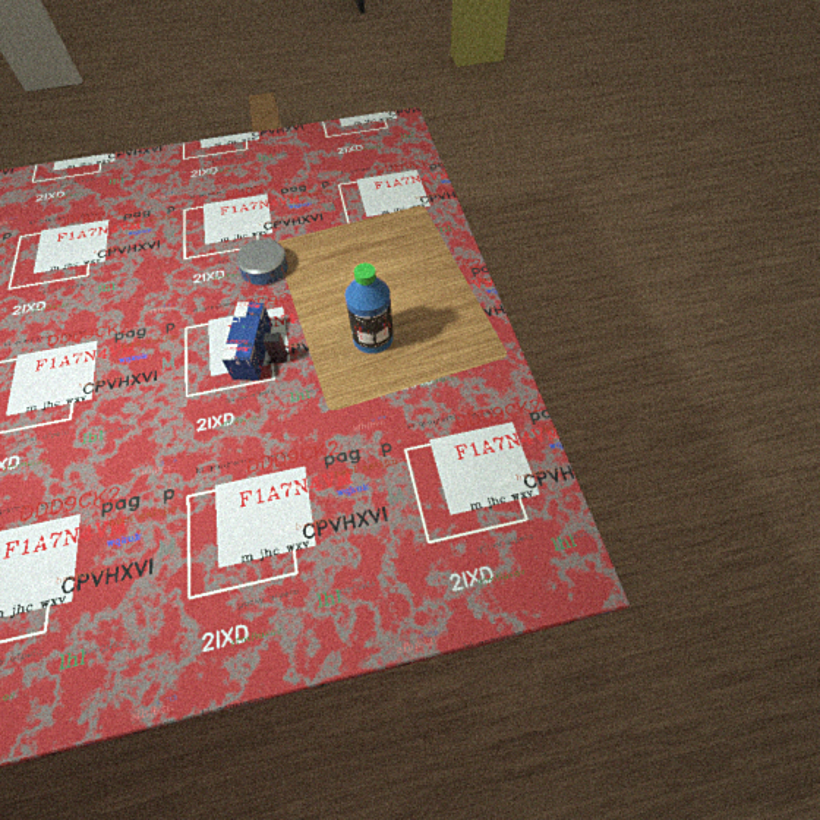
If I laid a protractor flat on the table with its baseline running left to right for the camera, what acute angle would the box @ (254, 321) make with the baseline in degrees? 87
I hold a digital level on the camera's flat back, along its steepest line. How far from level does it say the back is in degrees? 31
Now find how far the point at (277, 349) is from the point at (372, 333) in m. 0.148
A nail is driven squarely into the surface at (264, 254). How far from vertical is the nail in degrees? 0
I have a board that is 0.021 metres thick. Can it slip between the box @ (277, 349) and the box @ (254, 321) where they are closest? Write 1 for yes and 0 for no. 0
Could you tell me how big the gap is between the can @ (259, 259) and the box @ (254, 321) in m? 0.085
